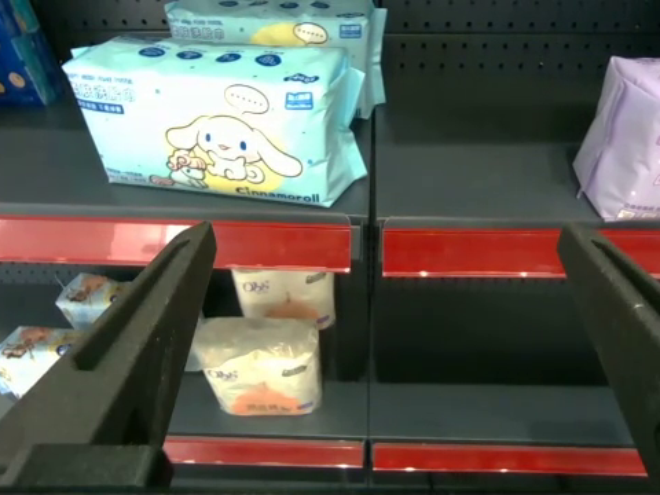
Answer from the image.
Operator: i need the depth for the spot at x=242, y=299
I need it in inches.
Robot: About 28.3 in.
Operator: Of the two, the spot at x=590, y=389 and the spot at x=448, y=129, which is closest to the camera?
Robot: The spot at x=448, y=129 is the nearer one.
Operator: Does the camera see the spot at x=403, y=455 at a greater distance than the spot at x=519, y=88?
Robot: yes
